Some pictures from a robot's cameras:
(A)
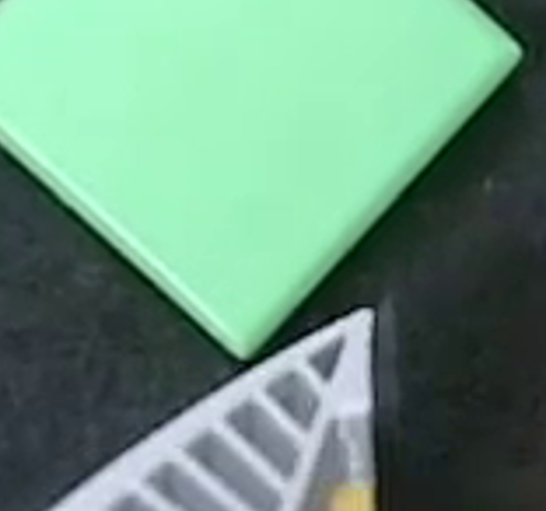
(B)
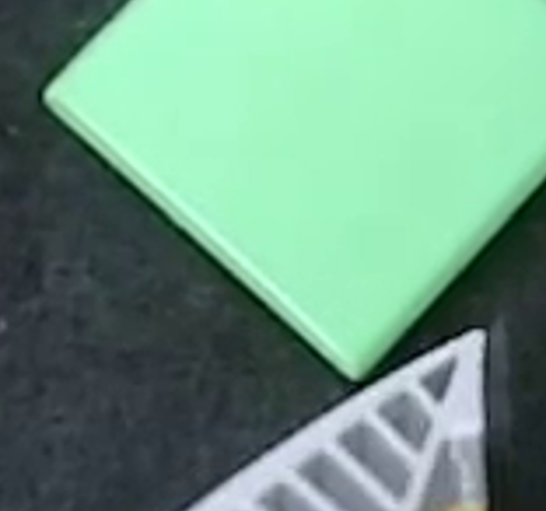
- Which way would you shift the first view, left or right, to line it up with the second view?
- Right
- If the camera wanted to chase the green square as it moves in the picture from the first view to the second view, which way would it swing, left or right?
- Right
